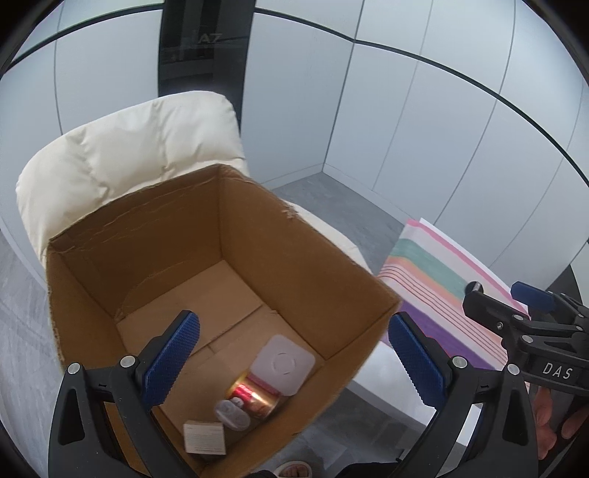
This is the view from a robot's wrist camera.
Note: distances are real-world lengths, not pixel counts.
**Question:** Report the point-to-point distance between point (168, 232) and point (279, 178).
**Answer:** 113.8cm

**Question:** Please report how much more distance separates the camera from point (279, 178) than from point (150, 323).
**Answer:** 104.1cm

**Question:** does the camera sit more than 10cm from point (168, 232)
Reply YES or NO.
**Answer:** YES

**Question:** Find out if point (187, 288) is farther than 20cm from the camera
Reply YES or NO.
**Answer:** YES

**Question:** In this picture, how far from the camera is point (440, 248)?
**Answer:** 53.3cm

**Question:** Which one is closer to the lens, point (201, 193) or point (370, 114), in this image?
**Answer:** point (201, 193)

